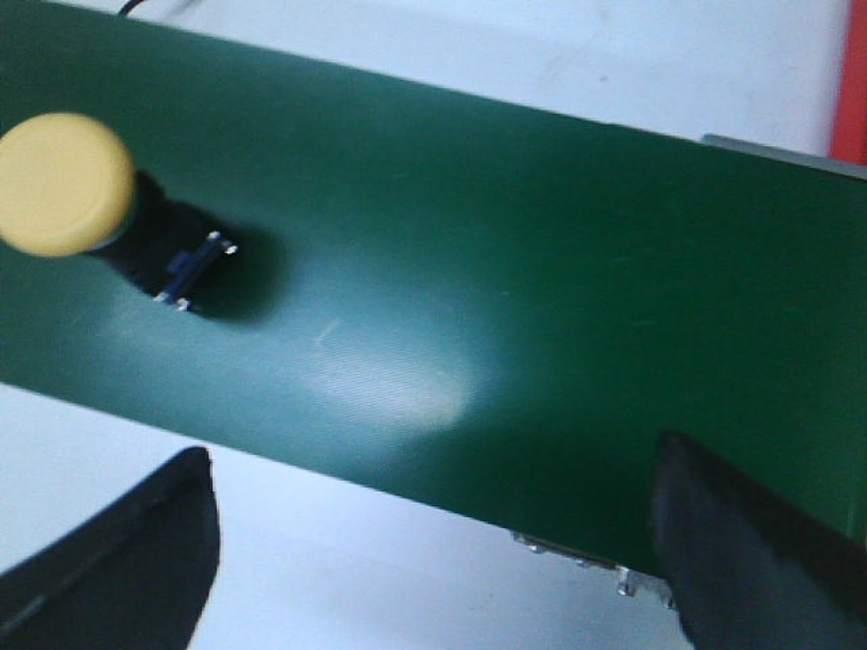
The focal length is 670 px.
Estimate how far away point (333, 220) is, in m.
0.238
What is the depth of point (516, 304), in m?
0.231
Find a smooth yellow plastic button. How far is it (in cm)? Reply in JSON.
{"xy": [68, 172], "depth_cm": 15.6}
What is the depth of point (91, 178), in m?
0.156
